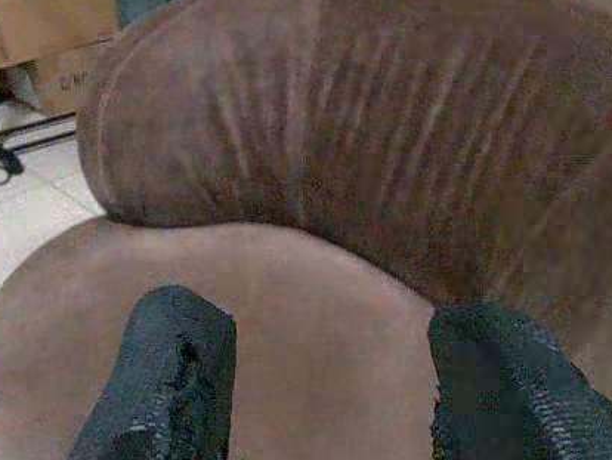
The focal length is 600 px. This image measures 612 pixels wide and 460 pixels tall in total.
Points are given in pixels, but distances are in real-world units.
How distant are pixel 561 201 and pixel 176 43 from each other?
488mm

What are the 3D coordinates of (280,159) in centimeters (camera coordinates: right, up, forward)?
(-3.4, 9.2, 79.3)

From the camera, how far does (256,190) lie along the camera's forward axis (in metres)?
0.816

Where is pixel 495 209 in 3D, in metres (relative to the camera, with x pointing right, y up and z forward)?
(0.192, 0.020, 0.615)

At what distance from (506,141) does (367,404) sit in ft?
0.966

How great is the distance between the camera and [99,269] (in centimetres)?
70.9

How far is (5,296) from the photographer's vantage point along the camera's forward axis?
2.284 feet

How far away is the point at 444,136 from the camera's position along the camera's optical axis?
2.169 feet

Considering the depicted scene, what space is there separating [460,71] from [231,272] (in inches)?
13.40

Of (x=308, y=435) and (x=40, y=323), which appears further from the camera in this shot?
(x=40, y=323)

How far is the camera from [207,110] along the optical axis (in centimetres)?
77.2

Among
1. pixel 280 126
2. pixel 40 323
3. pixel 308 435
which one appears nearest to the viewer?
pixel 308 435

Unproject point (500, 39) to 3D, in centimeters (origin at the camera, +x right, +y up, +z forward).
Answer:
(19.9, 19.5, 63.4)

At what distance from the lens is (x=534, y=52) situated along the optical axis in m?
0.608

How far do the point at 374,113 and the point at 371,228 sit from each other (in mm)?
138

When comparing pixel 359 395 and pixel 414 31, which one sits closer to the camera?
pixel 359 395

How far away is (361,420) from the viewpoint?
53.8 centimetres

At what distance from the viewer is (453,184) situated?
65.4 centimetres

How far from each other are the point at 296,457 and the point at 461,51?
450 mm

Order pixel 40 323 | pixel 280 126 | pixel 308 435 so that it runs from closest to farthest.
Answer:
pixel 308 435 → pixel 40 323 → pixel 280 126

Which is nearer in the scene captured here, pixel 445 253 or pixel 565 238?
pixel 565 238

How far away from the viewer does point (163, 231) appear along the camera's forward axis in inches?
31.77

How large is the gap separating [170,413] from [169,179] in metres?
0.750
